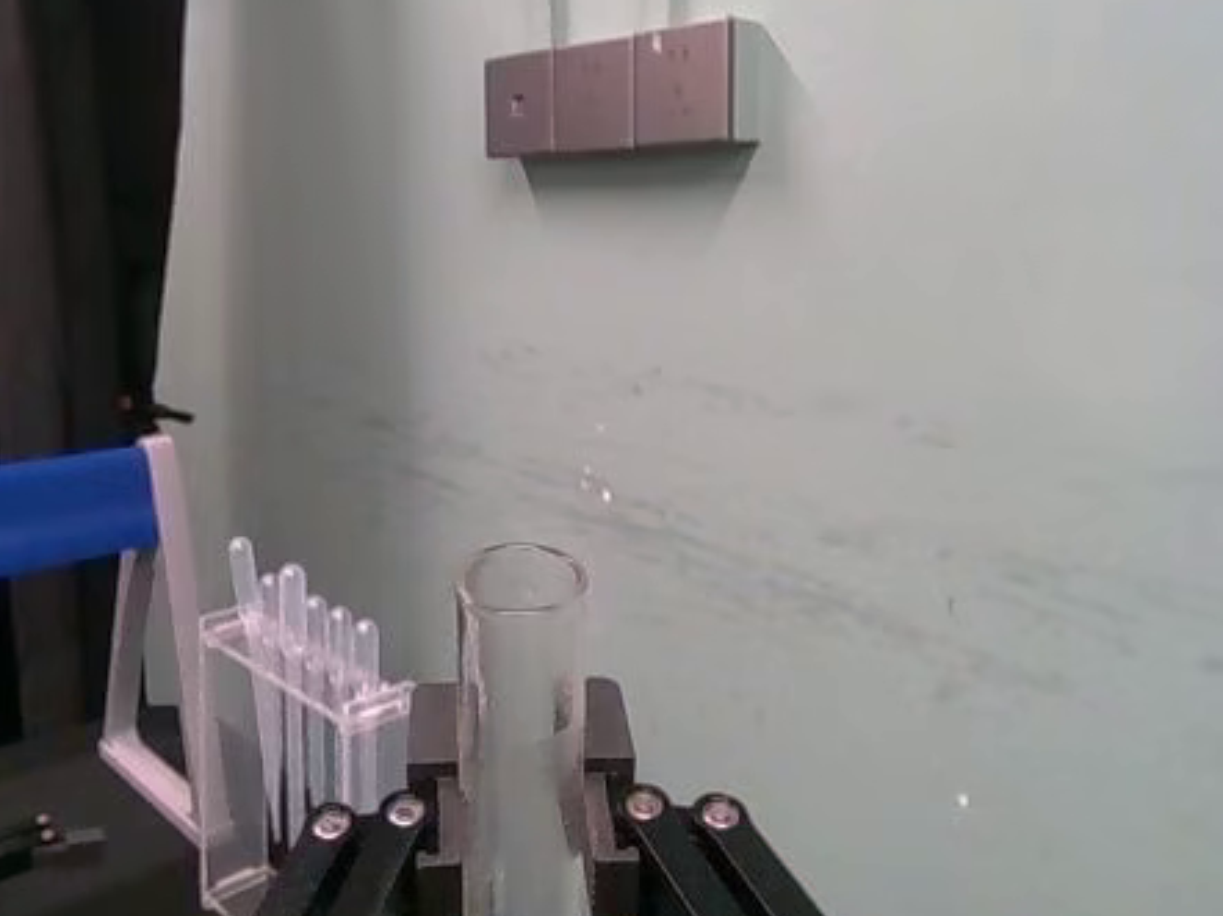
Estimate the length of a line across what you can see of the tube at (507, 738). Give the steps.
Actual size: about 1.7 cm
Edges: (460, 738), (582, 738)
Apparent size = 582 - 460 = 122 px
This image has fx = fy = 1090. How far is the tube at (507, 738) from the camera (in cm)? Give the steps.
Distance from the camera = focal length * actual size / apparent size = 1090 * 1.7 / 122 = 15.2 cm
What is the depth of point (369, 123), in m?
1.171
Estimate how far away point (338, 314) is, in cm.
124.3
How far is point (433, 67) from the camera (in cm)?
107.7
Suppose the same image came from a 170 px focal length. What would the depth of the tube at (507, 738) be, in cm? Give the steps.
Distance from the camera = focal length * actual size / apparent size = 170 * 1.7 / 122 = 2.4 cm
